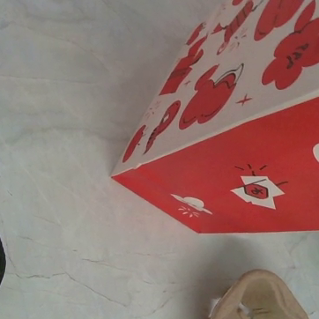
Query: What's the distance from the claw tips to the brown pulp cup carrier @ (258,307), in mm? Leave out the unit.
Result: 294
